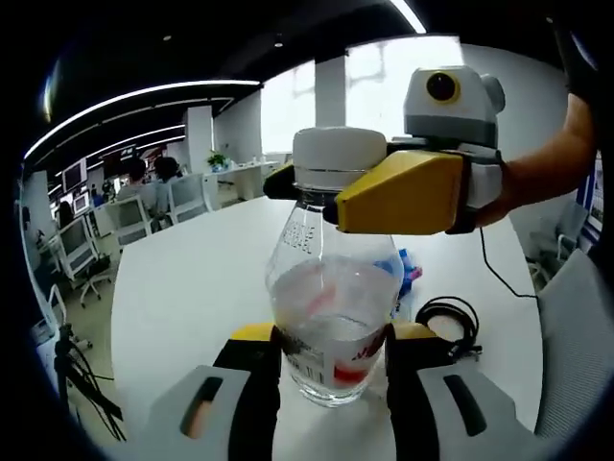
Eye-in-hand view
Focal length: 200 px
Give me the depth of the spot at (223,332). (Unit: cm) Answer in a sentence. That's 26.8 cm.
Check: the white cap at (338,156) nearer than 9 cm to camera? yes
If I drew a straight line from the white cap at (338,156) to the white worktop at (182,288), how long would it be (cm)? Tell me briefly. Best guess: 45.9 cm.
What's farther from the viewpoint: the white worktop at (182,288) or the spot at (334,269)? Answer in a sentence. That's the white worktop at (182,288).
